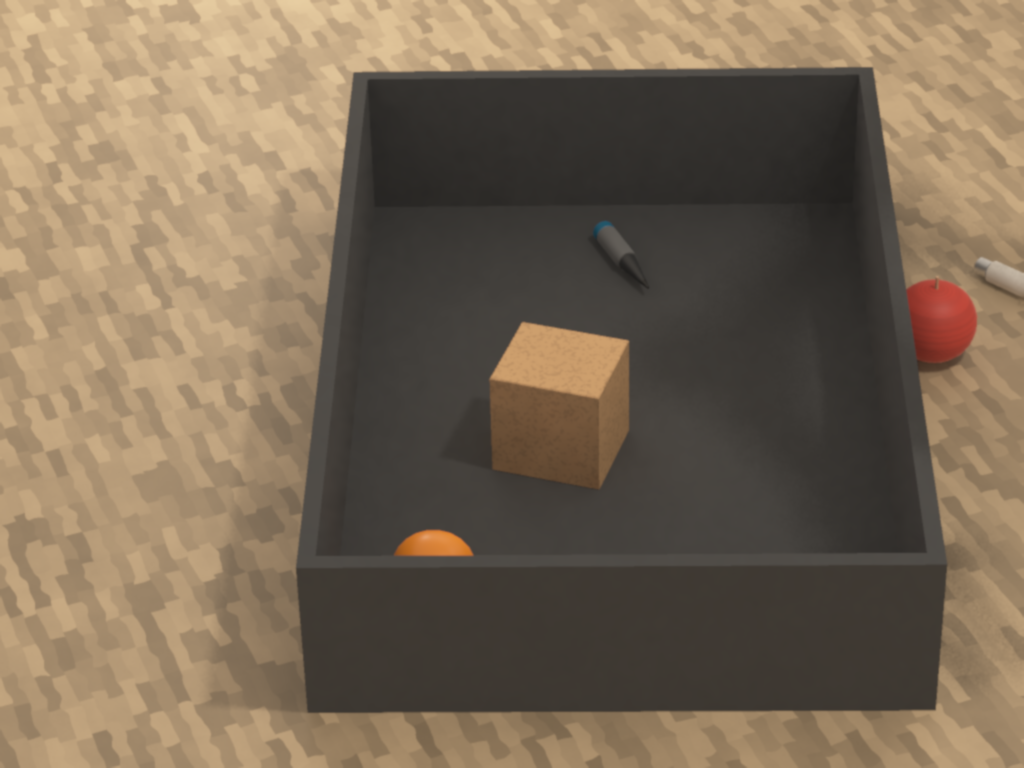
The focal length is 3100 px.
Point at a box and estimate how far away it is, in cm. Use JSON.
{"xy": [560, 405], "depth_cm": 212.3}
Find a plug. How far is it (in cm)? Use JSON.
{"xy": [1001, 275], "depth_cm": 233.9}
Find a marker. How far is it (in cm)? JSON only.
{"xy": [619, 251], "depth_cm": 236.8}
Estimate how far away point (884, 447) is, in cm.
218.7
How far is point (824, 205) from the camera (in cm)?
244.2
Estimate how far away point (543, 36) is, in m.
2.673
